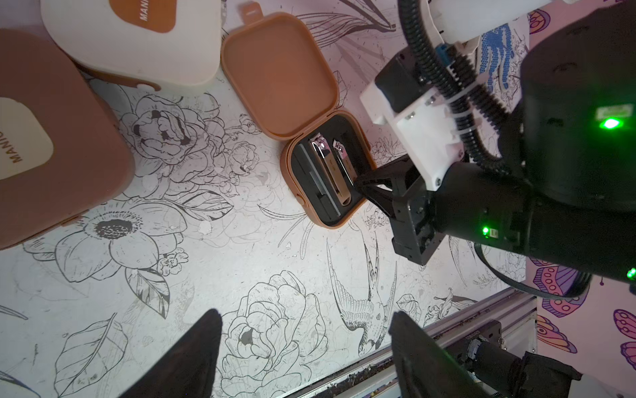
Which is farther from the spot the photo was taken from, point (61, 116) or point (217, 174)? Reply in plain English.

point (217, 174)

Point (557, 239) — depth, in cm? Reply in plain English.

It's 13.5 cm away.

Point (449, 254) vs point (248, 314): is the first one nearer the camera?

No.

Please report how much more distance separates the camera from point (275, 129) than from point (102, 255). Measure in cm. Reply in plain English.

6.7 cm farther.

